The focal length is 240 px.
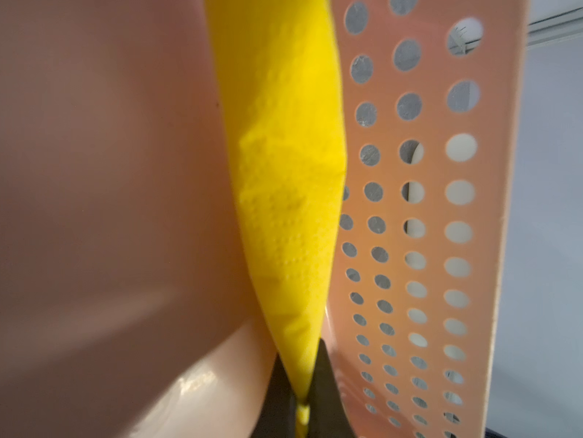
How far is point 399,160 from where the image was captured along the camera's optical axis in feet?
0.283

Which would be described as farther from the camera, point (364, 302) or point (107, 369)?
point (364, 302)

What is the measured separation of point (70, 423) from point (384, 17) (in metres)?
0.133

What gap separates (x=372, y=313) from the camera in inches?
4.84

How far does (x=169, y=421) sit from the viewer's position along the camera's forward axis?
8.1 cm

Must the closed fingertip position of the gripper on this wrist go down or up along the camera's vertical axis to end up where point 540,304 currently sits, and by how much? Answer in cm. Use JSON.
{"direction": "down", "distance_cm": 14.1}

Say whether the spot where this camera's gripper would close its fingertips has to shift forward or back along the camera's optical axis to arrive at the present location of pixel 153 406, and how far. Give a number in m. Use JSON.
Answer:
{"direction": "back", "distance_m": 0.018}

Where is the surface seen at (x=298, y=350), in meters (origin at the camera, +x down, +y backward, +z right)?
(0.033, -0.066, 0.002)

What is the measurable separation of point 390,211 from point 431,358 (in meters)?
0.070

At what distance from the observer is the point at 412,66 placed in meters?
0.074

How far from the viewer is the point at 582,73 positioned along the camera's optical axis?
444mm

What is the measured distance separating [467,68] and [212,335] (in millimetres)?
112

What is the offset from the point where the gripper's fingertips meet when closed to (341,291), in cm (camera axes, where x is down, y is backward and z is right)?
(-1.4, -3.5, 2.6)

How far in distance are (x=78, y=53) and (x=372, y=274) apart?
0.117 metres

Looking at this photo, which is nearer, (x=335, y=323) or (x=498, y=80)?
(x=498, y=80)

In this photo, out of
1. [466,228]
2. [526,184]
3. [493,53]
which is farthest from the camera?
[526,184]

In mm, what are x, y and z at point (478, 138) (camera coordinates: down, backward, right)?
(-22, -71, 55)

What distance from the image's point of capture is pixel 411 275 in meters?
0.102

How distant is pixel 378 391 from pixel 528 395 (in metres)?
0.868

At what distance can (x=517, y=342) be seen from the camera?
25.14 inches

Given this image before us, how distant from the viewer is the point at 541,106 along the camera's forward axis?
48.7 centimetres

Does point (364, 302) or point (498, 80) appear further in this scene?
point (364, 302)

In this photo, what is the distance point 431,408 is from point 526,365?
80.3cm

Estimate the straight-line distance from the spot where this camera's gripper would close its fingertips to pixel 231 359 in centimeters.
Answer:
2.5

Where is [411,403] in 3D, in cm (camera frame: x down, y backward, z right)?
(9.4, -13.4, 6.6)

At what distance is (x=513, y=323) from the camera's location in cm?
62.7

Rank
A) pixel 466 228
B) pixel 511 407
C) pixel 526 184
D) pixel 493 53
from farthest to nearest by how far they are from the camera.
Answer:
pixel 511 407 → pixel 526 184 → pixel 466 228 → pixel 493 53
